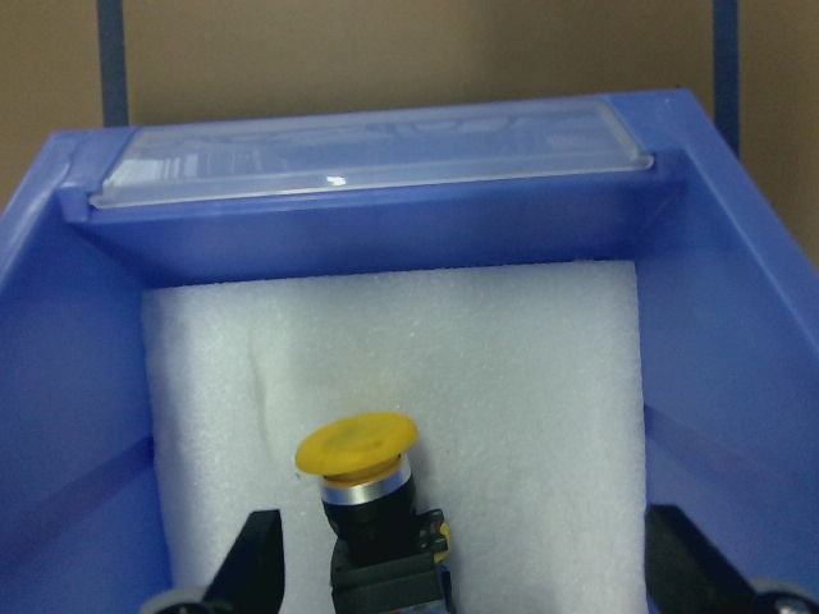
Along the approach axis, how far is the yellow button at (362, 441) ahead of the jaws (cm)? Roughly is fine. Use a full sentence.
The fingertips would draw level with the yellow button at (362, 441) after a forward move of 2 centimeters.

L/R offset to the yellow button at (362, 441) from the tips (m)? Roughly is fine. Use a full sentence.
The lateral move that lines the hand up with the yellow button at (362, 441) is 0.03 meters left.

